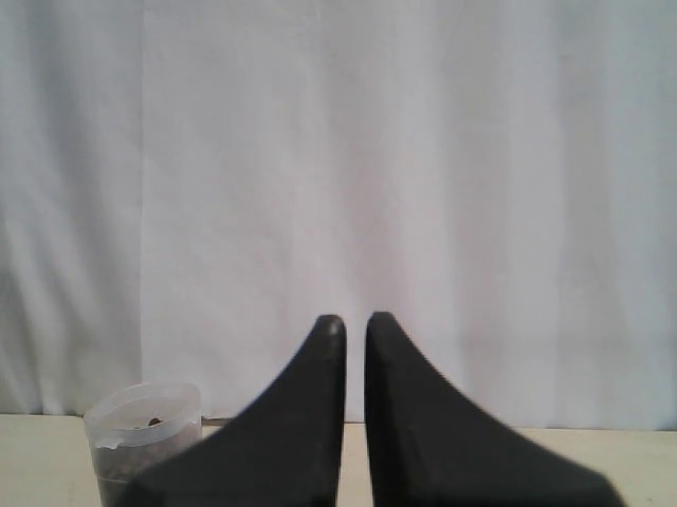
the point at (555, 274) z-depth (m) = 0.624
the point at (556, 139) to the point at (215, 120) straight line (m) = 0.409
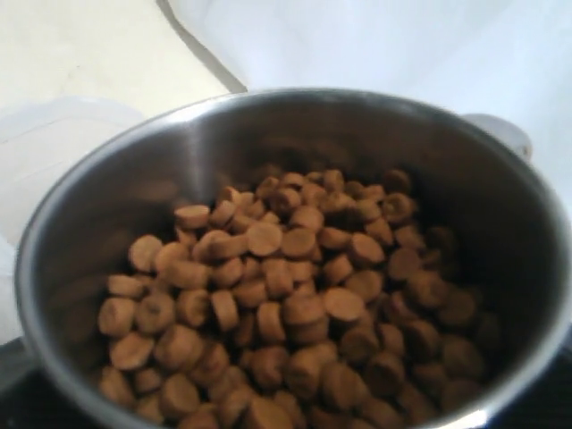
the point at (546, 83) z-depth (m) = 0.325
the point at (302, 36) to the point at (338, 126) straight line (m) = 0.347
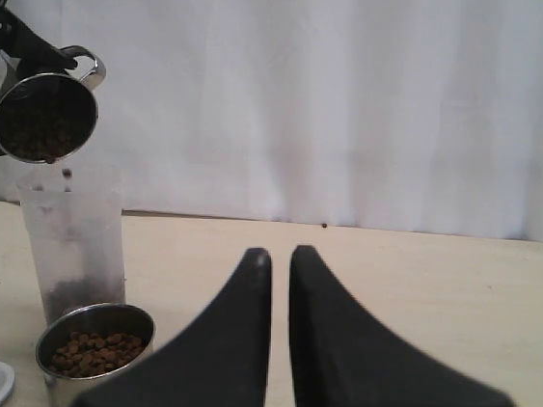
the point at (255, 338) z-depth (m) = 0.075
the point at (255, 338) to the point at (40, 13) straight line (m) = 0.718
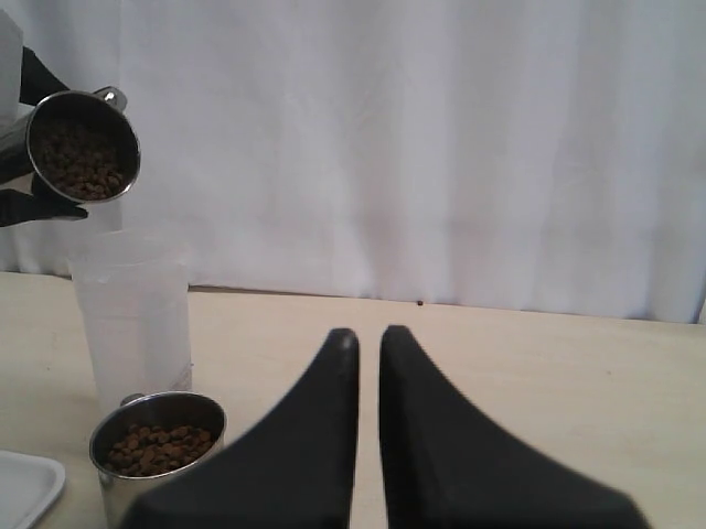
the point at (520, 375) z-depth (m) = 0.568
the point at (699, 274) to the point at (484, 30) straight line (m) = 0.392
